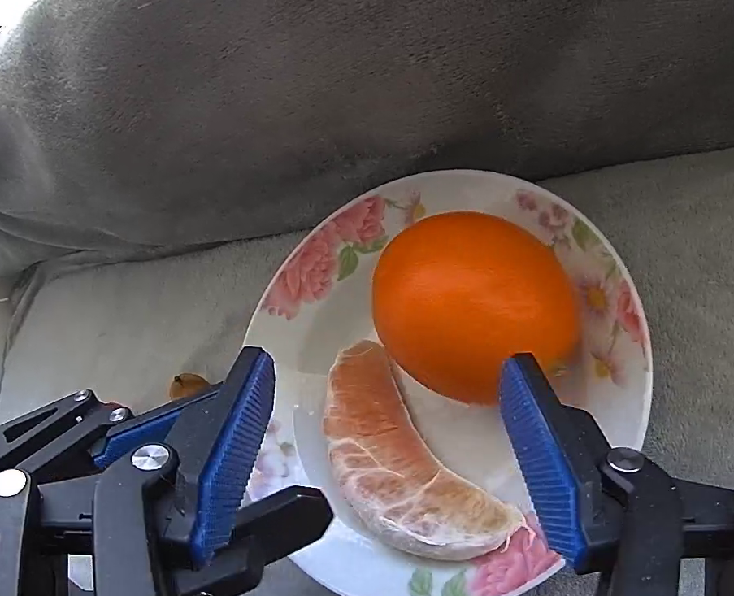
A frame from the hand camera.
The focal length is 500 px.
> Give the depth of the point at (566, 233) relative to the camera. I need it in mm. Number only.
175
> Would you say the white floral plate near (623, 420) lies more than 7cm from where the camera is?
yes
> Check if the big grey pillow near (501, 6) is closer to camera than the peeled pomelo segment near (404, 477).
yes
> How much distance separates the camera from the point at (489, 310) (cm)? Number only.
15.2
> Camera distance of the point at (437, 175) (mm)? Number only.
209
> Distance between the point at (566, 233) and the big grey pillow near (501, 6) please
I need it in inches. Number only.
3.4
